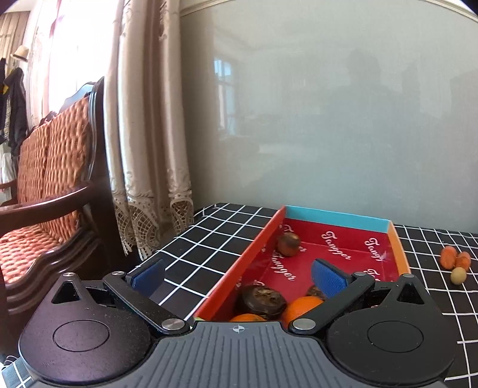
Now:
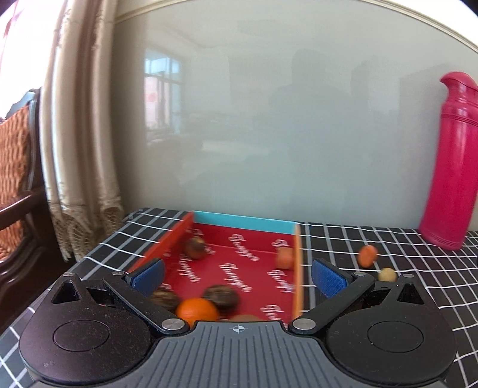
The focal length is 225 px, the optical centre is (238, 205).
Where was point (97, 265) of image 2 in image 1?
[175, 259]
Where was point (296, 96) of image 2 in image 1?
[377, 93]
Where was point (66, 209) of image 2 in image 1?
[132, 200]
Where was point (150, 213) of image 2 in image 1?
[228, 209]
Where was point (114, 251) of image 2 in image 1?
[194, 245]
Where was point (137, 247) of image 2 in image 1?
[221, 242]
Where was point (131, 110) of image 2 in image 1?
[204, 102]
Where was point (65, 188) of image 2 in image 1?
[132, 179]
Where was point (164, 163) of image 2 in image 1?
[242, 157]
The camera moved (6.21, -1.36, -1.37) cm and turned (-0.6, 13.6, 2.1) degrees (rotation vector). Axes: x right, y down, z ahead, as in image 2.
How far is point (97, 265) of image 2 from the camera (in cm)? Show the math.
Same point in image 1: (175, 259)
Lens distortion: too large to triangulate
Depth ≈ 29.1 cm
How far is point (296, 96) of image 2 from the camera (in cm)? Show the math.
Same point in image 1: (377, 93)
Lens distortion: too large to triangulate
Depth ≈ 41.1 cm
